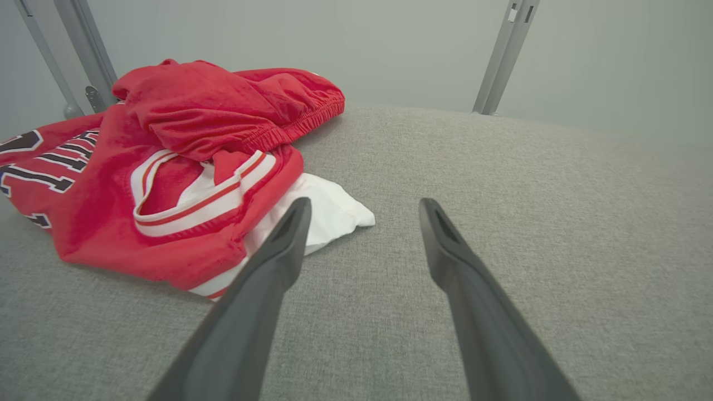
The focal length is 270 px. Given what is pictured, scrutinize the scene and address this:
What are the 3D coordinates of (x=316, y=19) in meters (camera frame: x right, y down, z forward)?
(-0.089, -0.372, 0.579)

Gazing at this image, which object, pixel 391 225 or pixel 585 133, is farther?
pixel 585 133

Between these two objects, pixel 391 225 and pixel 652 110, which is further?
pixel 652 110

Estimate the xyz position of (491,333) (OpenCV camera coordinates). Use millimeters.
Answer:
(31, 33, 62)

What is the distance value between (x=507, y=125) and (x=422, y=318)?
1.001 feet

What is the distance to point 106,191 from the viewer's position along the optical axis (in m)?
0.184

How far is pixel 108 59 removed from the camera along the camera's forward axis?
0.593m

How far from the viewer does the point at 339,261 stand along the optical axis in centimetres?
17.5

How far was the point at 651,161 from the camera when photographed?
0.318 meters

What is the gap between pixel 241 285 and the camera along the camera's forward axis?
6.9 cm

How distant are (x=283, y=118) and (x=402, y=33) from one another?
49.8 cm

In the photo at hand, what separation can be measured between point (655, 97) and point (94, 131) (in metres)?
1.211

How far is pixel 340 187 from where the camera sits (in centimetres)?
21.5

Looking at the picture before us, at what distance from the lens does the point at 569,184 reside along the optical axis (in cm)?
25.5

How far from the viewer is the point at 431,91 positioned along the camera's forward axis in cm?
70.7

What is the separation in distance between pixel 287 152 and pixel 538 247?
8.31 inches

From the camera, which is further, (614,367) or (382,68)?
(382,68)

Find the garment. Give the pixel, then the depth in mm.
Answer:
(166, 161), 210 mm
